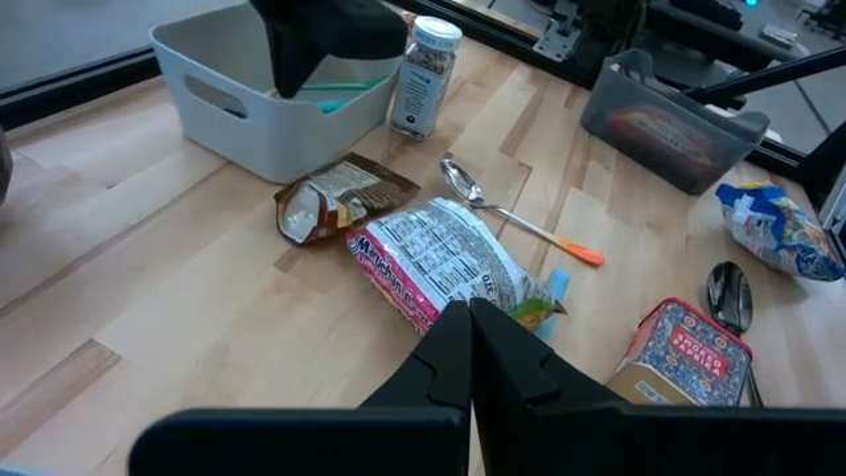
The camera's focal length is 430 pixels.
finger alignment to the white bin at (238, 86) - 140 mm left and 56 mm up
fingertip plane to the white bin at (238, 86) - 213 mm
